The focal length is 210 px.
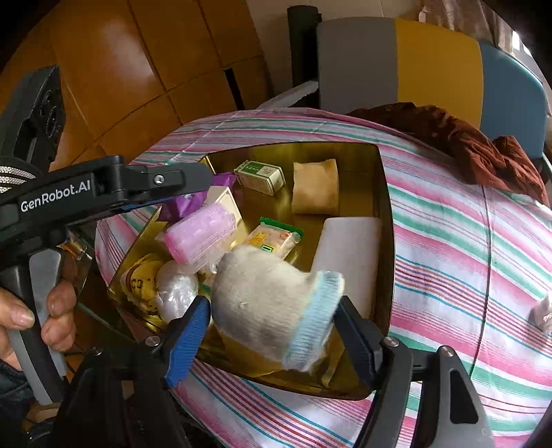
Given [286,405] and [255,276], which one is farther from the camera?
[286,405]

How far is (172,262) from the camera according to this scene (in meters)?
0.20

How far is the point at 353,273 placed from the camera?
0.559 ft

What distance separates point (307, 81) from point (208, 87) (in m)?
0.52

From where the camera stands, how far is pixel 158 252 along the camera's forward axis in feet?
0.86

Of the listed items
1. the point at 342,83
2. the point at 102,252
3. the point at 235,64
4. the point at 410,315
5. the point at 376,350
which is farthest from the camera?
the point at 235,64

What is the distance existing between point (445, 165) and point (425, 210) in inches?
5.45

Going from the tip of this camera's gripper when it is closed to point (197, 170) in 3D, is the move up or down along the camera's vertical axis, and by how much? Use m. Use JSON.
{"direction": "up", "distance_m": 0.080}

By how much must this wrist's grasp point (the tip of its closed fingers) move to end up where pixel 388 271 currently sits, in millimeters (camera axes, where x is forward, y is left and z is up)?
(13, -87, 13)

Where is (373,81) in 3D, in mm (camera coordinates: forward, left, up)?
(621, -427, 667)

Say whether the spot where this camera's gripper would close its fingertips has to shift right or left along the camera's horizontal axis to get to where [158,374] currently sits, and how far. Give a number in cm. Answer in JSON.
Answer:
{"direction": "left", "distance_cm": 4.0}

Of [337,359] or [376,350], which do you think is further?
[337,359]

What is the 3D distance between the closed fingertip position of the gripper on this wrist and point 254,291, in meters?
0.03

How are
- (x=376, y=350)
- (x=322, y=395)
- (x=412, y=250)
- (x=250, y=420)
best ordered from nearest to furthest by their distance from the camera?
(x=376, y=350), (x=322, y=395), (x=250, y=420), (x=412, y=250)

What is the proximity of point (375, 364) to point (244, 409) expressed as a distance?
0.14 metres

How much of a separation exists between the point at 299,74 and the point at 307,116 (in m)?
0.69

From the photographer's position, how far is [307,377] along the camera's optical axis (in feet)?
0.49

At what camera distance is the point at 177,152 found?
20.86 inches

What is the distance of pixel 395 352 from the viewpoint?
63 millimetres

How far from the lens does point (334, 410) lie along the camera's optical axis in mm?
125

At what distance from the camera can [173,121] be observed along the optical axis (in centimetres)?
81.4

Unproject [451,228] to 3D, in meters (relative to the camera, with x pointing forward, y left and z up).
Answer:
(0.191, -0.222, 0.016)

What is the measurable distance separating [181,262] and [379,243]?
181 mm

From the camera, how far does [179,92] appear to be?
0.76 m

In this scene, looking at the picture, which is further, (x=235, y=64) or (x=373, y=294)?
(x=235, y=64)

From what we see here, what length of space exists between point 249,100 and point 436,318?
135.6cm

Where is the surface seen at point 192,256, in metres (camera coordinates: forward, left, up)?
(0.178, 0.069, -0.014)
